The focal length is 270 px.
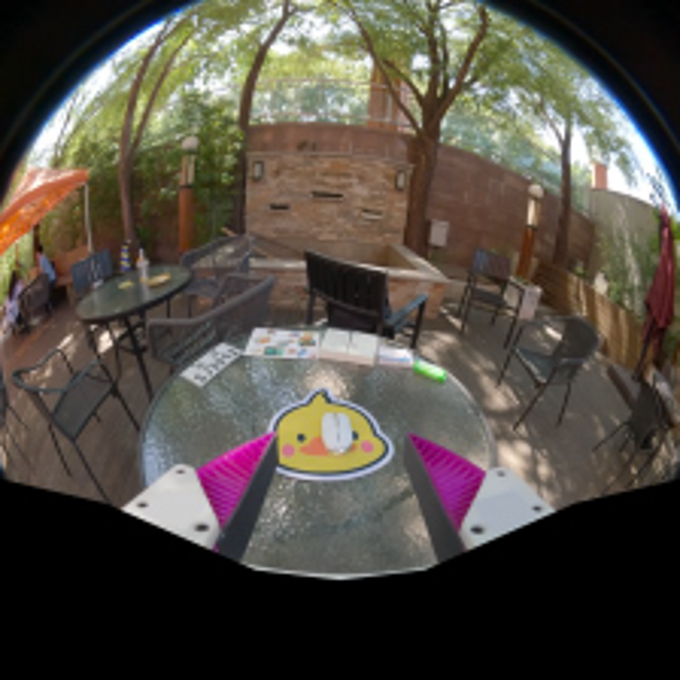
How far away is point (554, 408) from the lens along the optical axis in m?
1.611

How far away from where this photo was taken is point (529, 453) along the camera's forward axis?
1.247 m

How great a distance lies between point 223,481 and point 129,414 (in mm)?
1400

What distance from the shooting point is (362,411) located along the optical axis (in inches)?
22.17

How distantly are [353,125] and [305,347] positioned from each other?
13.720 feet

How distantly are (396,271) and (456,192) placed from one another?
270.3cm

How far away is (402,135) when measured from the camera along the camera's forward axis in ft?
10.736

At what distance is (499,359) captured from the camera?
2202 millimetres

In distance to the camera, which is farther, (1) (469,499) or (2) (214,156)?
(2) (214,156)

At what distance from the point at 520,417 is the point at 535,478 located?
0.456 meters

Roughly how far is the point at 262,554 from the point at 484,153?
18.134ft

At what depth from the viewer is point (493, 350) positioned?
233.3cm

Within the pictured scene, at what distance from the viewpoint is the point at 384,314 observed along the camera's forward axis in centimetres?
121.6

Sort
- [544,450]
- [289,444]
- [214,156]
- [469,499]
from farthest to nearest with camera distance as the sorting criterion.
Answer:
[214,156]
[544,450]
[289,444]
[469,499]

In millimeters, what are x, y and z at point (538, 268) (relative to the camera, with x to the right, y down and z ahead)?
(4160, -1478, 4244)

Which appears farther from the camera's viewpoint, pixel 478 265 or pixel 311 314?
pixel 478 265

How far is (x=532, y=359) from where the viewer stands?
1457mm

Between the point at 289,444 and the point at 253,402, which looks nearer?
the point at 289,444

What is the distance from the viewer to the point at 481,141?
321.8 centimetres

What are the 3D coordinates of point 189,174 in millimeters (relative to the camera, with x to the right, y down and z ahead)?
(-1928, -2105, 2470)

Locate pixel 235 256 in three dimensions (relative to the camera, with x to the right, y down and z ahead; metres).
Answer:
(-1.107, -0.870, 2.552)

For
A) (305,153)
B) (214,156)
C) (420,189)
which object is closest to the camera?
(214,156)

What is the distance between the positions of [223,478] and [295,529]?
317 mm
